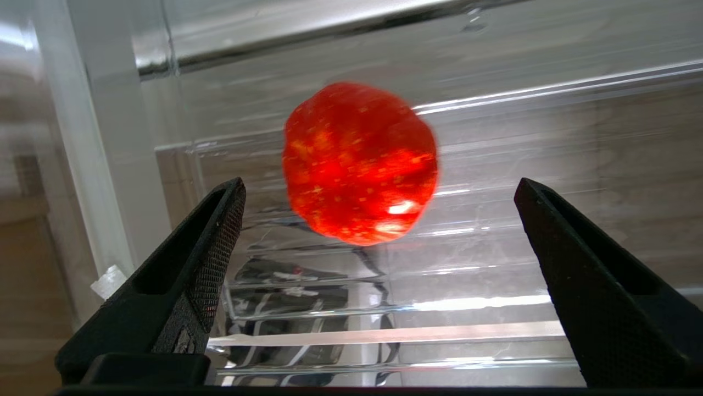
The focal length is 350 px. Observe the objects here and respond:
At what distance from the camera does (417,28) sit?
0.260 metres

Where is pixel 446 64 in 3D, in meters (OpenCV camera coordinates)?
(0.069, -0.097, 0.261)

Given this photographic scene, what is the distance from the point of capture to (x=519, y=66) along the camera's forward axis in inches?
9.93

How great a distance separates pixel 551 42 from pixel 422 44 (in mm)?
89

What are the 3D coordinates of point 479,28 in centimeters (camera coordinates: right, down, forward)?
(9.0, -12.0, 25.2)

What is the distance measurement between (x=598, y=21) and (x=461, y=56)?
9.1cm

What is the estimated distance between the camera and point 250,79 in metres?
0.282

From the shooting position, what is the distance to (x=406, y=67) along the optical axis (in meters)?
0.266

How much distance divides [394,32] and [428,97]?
0.054m

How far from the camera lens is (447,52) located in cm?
25.9

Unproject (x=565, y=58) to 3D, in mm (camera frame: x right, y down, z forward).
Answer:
(149, -97, 246)

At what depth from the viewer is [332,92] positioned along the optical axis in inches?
6.09

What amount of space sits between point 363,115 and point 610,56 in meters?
0.207

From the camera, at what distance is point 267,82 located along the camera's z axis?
28.1 centimetres

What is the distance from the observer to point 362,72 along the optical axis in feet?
0.892

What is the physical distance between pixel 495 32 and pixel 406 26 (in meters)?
0.063

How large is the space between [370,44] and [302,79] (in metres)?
0.058

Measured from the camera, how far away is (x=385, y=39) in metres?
0.265
